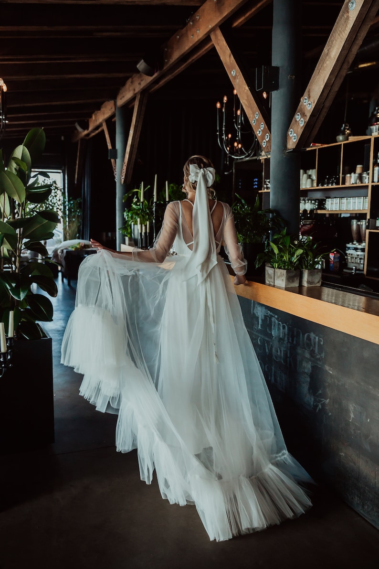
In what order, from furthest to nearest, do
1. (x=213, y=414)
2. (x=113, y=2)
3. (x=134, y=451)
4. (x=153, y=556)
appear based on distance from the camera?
(x=113, y=2) > (x=134, y=451) > (x=213, y=414) > (x=153, y=556)

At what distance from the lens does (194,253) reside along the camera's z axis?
2.72 meters

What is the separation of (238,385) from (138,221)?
149 inches

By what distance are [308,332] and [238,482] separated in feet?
2.89

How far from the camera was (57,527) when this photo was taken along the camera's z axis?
2.28 metres

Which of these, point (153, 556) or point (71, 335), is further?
point (71, 335)

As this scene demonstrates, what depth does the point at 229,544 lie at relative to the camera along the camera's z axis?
2162mm

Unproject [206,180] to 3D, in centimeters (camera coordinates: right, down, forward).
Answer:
(10, -57, 270)

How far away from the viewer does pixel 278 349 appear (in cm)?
305

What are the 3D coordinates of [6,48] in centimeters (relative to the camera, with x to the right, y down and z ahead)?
(-195, -251, 521)

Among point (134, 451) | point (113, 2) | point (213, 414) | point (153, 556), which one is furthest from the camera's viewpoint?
point (113, 2)

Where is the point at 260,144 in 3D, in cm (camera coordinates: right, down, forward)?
(54, -107, 372)

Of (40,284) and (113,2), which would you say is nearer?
(40,284)

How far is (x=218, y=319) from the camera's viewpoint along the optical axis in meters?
2.71

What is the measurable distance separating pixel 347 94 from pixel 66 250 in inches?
228

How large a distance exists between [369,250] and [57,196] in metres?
9.53

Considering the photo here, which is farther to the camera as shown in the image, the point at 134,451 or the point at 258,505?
the point at 134,451

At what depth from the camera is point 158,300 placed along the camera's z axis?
2.89 metres

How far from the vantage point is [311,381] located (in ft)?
8.85

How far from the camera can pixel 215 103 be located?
8.87 metres

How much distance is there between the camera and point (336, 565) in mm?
2033

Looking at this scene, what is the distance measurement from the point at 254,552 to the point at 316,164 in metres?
5.16

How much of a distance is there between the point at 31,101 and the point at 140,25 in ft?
11.7
